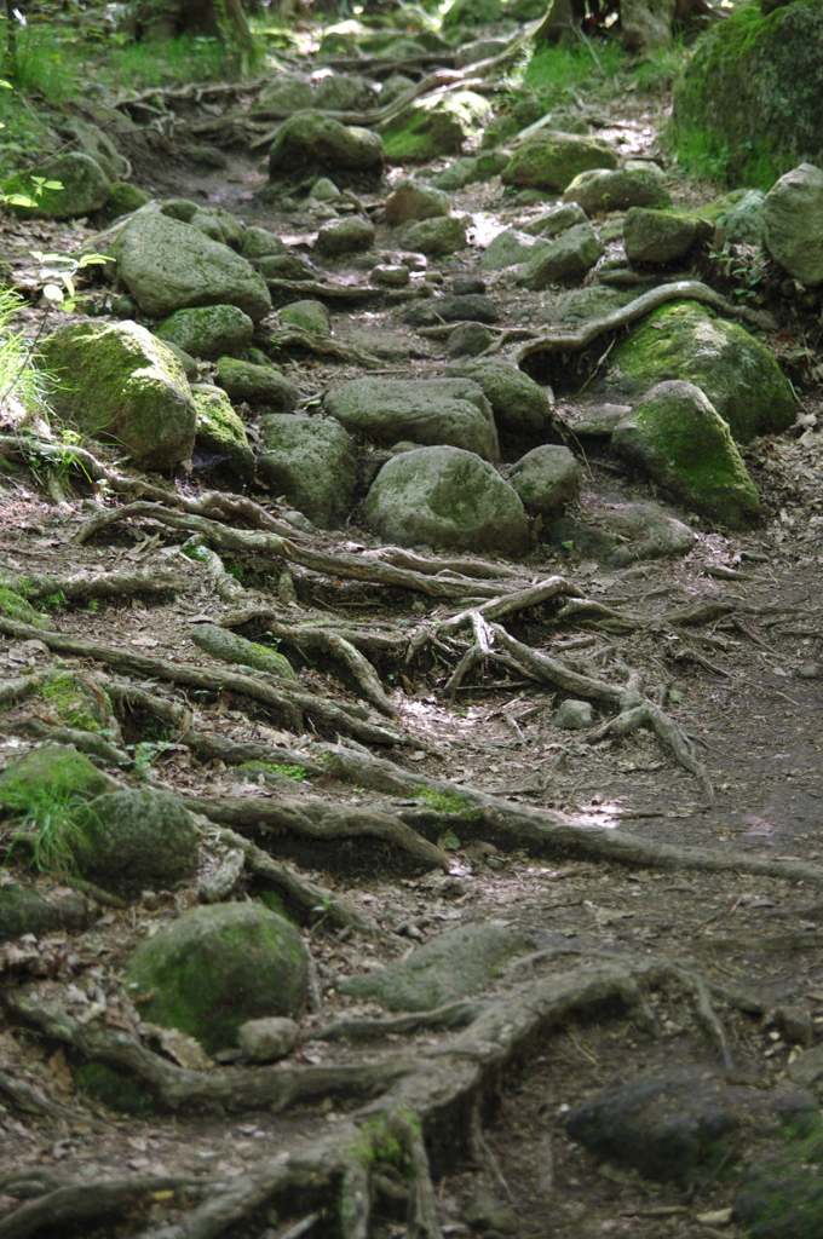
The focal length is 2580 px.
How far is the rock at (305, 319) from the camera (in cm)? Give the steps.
Endpoints: (279, 312), (330, 327)
Physical span ~ 20.6 cm
Span in the image = sqrt((330 - 279)**2 + (327 - 312)**2) = 53 px
Distance from the camera = focal length * physical span / span in the image = 2580 * 20.6 / 53 = 1002.8 cm
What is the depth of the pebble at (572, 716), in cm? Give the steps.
Endpoints: (556, 713), (597, 713)
Physical span ~ 7.8 cm
Span in the image = 597 - 556 = 41 px
Distance from the camera = focal length * physical span / span in the image = 2580 * 7.8 / 41 = 490.8 cm
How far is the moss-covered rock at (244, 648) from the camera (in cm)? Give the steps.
Endpoints: (191, 633), (295, 672)
Physical span ~ 29.7 cm
Span in the image = sqrt((295 - 191)**2 + (672 - 633)**2) = 111 px
Distance from the camera = focal length * physical span / span in the image = 2580 * 29.7 / 111 = 690.3 cm
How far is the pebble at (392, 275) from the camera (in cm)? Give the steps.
Endpoints: (370, 274), (409, 277)
Physical span ~ 14.1 cm
Span in the image = sqrt((409 - 370)**2 + (277 - 274)**2) = 39 px
Distance from the camera = focal length * physical span / span in the image = 2580 * 14.1 / 39 = 932.8 cm
